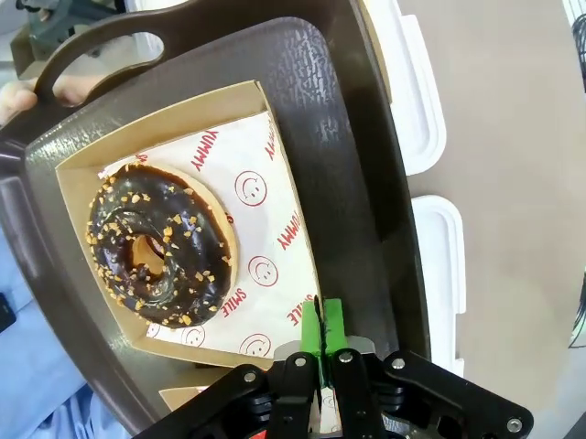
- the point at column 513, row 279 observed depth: 41.6 cm.
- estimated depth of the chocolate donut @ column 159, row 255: 16.1 cm.
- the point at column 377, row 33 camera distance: 32.4 cm.
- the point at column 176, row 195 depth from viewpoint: 14.1 cm.
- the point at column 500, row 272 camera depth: 41.5 cm.
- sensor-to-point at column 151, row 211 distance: 14.5 cm.
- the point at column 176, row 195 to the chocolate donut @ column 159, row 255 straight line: 3.9 cm.
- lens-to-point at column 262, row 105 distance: 13.7 cm.
